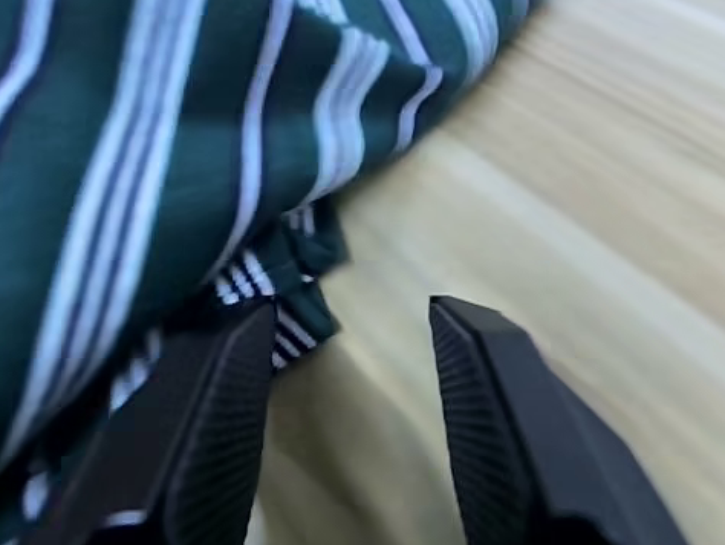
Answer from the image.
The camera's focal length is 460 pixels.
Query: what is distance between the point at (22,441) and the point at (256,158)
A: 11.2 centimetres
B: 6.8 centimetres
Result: B
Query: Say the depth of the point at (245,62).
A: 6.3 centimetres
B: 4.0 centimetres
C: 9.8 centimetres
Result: C
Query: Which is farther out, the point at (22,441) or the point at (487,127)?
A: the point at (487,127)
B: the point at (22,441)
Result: A
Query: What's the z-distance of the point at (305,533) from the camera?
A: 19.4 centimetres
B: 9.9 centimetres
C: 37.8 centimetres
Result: B
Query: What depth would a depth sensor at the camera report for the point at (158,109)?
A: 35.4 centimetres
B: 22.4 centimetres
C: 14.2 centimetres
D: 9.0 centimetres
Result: D
